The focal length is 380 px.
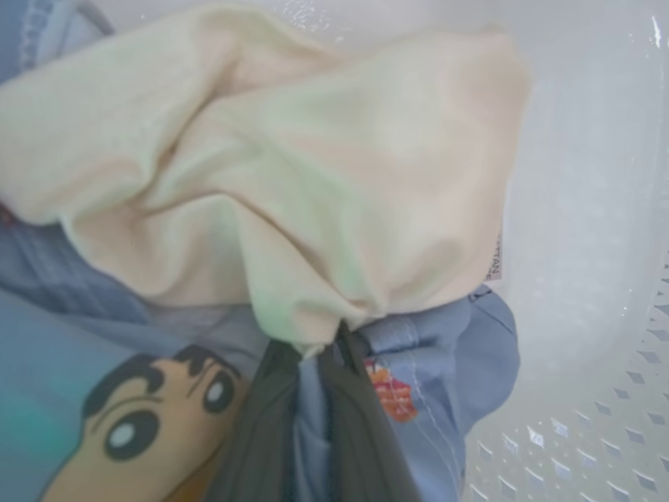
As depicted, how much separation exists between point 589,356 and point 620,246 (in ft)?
0.156

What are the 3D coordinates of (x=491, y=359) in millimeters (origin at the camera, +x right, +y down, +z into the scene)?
(48, 33, 115)

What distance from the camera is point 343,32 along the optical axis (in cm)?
11.4

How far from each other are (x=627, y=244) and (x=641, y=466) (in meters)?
0.082

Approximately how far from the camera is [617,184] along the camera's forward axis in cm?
14.3

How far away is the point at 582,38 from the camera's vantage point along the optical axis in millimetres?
124

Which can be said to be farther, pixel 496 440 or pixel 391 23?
pixel 496 440

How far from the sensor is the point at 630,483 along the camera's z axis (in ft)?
0.423

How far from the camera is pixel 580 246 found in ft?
0.486

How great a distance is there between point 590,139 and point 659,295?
7.4cm

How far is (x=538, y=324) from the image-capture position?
15.4 centimetres

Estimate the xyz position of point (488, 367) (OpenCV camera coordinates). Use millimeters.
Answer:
(47, 35, 115)

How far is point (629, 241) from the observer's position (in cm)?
15.1

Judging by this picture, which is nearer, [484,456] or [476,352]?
[476,352]

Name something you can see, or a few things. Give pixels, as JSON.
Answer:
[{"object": "clothes", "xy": [263, 161]}]

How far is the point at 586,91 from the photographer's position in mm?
130

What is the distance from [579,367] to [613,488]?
0.046 m
